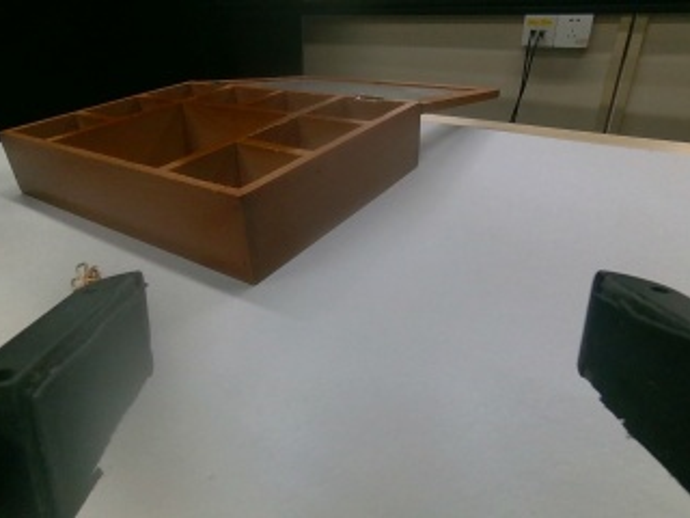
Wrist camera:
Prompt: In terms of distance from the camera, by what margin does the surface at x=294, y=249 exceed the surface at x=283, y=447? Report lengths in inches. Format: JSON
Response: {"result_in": 4.1}

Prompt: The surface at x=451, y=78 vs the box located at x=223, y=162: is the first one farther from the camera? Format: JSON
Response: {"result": true}

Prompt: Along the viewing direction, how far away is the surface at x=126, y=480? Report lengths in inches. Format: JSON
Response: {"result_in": 5.8}

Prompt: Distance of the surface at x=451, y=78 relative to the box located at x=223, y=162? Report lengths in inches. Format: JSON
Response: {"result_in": 63.6}

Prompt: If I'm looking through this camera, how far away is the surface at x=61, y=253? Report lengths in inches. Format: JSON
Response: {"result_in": 10.9}

